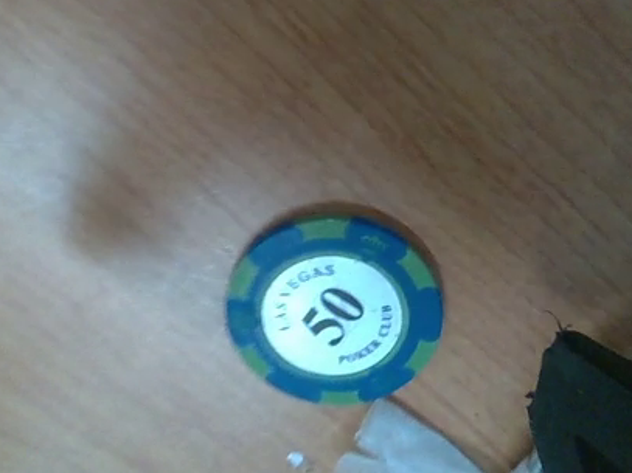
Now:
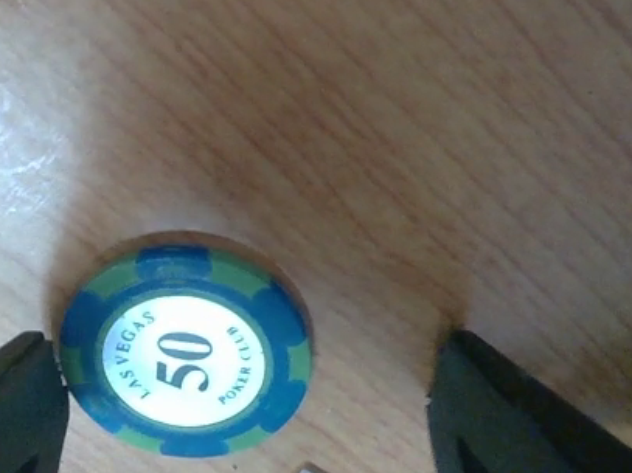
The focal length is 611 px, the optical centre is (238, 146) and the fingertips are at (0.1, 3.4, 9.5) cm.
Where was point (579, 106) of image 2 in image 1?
[622, 59]
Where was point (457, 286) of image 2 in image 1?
[519, 223]
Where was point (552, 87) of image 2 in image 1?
[596, 44]
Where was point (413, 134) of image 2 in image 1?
[479, 86]
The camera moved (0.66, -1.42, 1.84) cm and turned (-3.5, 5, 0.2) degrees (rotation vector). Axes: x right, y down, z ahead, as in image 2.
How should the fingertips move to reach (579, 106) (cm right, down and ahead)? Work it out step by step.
Same point in image 1: (622, 59)
Lens distortion: small
Without the rotation = (622, 59) rotated by (3.5, -5, -0.2) degrees = (554, 25)
Parallax in y = 25 - 106 = -81 px
Pixels from centre = 25 - 146 = -121 px
Depth = (focal length * move down - pixels from centre * move ahead) / parallax = (611 * (-1.42) - (-121) * 1.84) / (-81) = (-867.62 - (-222.64)) / (-81) = -644.98 / (-81) = 8.0 cm
Right of the camera = (x - centre x) * depth / focal length = (579 - 238) * 8.0 / 611 = 4.5 cm
Down from the camera = (y - centre y) * depth / focal length = (106 - 146) * 8.0 / 611 = -0.5 cm
From the fingertips = (right, down, depth) - fingertips = (4.5, -0.5, 8.0) - (0.1, 3.4, 9.5) = (4.4, -3.9, -1.5) cm
Would the fingertips close on that exact spot? no
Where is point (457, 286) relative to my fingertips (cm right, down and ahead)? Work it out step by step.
Same point in image 1: (519, 223)
Lens distortion: small
Without the rotation = (519, 223) rotated by (3.5, -5, -0.2) degrees = (456, 182)
Parallax in y = 182 - 286 = -104 px
Pixels from centre = 182 - 146 = 36 px
Depth = (focal length * move down - pixels from centre * move ahead) / parallax = (611 * (-1.42) - 36 * 1.84) / (-104) = (-867.62 - 66.24) / (-104) = -933.86 / (-104) = 9.0 cm
Right of the camera = (x - centre x) * depth / focal length = (457 - 238) * 9.0 / 611 = 3.2 cm
Down from the camera = (y - centre y) * depth / focal length = (286 - 146) * 9.0 / 611 = 2.1 cm
From the fingertips = (right, down, depth) - fingertips = (3.2, 2.1, 9.0) - (0.1, 3.4, 9.5) = (3.1, -1.3, -0.5) cm
Would the fingertips close on that exact spot? maybe
